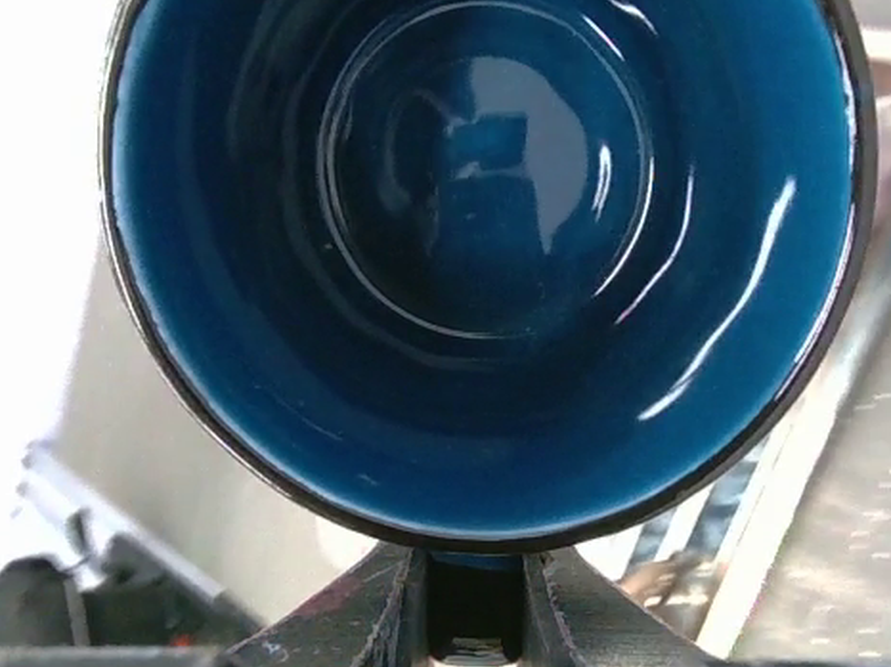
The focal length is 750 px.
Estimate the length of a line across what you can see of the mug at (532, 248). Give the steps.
Real span ≈ 10.1 cm
Endpoints: (109, 248), (861, 248)
Span in pixels = 861 - 109 = 752 px
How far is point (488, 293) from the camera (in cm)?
15.2
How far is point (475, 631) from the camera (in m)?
0.12
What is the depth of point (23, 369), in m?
0.73
